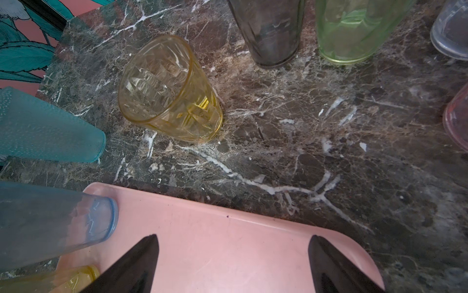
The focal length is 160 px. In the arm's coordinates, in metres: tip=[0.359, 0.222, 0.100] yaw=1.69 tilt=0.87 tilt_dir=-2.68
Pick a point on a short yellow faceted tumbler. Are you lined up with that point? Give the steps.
Short yellow faceted tumbler: at (181, 98)
Spot straight below the gripper: (260, 231)
Error right in the picture ≈ -0.039 m
Error up in the picture ≈ 0.097 m
Picture right, in the arm's axes = (cos(yaw), sin(yaw)) = (cos(1.69), sin(1.69)) = (-0.119, 0.993)
Picture up, in the arm's axes = (-sin(yaw), cos(yaw)) = (-0.993, -0.119)
Move = error right * picture right + error up * picture up = -0.039 * (-0.119, 0.993) + 0.097 * (-0.993, -0.119) = (-0.092, -0.050) m
New position = tip + move = (0.359, 0.222) + (-0.092, -0.050) = (0.267, 0.172) m
Distance to move = sqrt((-0.092)^2 + (-0.050)^2) = 0.105 m
Lined up (within 0.02 m)? 0.105 >= 0.02, so no
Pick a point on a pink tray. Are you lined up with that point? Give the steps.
Pink tray: at (226, 249)
Spot straight below the gripper: (260, 231)
Error right in the picture ≈ -0.037 m
Error up in the picture ≈ -0.018 m
Picture right, in the arm's axes = (cos(yaw), sin(yaw)) = (cos(1.69), sin(1.69)) = (-0.119, 0.993)
Picture up, in the arm's axes = (-sin(yaw), cos(yaw)) = (-0.993, -0.119)
Move = error right * picture right + error up * picture up = -0.037 * (-0.119, 0.993) + (-0.018) * (-0.993, -0.119) = (0.022, -0.035) m
New position = tip + move = (0.359, 0.222) + (0.022, -0.035) = (0.381, 0.187) m
Distance to move = sqrt(0.022^2 + (-0.035)^2) = 0.041 m
Lined up (within 0.02 m)? 0.041 >= 0.02, so no
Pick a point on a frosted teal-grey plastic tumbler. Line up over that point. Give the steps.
Frosted teal-grey plastic tumbler: at (41, 132)
Spot straight below the gripper: (260, 231)
Error right in the picture ≈ -0.262 m
Error up in the picture ≈ 0.111 m
Picture right, in the arm's axes = (cos(yaw), sin(yaw)) = (cos(1.69), sin(1.69)) = (-0.119, 0.993)
Picture up, in the arm's axes = (-sin(yaw), cos(yaw)) = (-0.993, -0.119)
Move = error right * picture right + error up * picture up = -0.262 * (-0.119, 0.993) + 0.111 * (-0.993, -0.119) = (-0.079, -0.273) m
New position = tip + move = (0.359, 0.222) + (-0.079, -0.273) = (0.280, -0.051) m
Distance to move = sqrt((-0.079)^2 + (-0.273)^2) = 0.284 m
Lined up before moving (within 0.02 m)? 0.284 >= 0.02, so no
